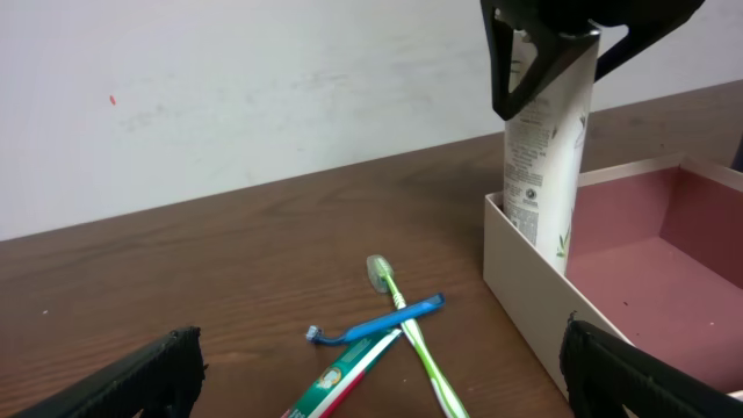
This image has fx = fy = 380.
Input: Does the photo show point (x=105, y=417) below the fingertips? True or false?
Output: true
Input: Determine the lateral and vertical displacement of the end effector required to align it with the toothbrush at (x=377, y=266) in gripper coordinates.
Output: right by 3 mm, down by 139 mm
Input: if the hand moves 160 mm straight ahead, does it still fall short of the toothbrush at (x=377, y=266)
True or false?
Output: true
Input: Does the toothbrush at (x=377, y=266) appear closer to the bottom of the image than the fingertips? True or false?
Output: false
